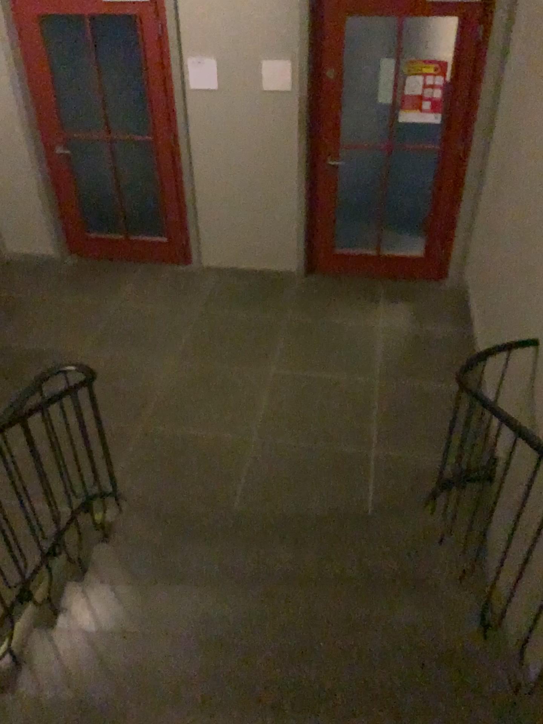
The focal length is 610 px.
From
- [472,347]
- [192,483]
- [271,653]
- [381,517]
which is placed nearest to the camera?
[271,653]

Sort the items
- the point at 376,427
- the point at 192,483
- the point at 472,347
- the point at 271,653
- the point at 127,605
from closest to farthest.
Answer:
the point at 271,653 < the point at 127,605 < the point at 192,483 < the point at 376,427 < the point at 472,347

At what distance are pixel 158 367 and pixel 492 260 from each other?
2339mm

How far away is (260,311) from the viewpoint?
4.82 metres

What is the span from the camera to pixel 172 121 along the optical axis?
4.69m

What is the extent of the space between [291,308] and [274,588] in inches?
108

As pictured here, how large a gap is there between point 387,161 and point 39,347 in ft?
9.70

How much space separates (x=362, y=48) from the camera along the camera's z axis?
13.9ft

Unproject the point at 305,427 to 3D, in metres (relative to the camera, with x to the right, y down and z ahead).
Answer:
(0.22, 0.45, 3.78)

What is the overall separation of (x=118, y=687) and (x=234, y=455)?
1.78m

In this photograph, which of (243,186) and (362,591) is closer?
(362,591)

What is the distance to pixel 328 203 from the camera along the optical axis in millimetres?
4891

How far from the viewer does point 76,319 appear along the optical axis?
187 inches

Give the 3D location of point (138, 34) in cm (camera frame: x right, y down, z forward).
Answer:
(-95, -231, 439)

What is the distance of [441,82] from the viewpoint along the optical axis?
425 centimetres

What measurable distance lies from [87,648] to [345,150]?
3.85 m

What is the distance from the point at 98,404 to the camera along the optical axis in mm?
3943

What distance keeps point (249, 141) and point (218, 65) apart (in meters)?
0.58

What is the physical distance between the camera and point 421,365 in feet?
13.9

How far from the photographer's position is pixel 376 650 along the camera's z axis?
2.07 m

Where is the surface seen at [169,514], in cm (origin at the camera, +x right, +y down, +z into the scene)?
(-51, 82, 309)

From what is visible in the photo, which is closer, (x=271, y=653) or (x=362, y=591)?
(x=271, y=653)
